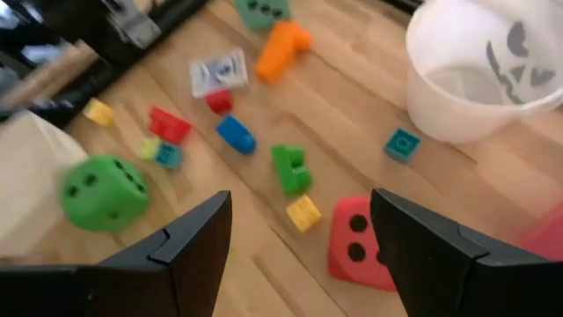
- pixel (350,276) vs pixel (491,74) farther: Pixel (491,74)
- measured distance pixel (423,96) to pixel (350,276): 7.5 in
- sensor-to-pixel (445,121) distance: 11.9 in
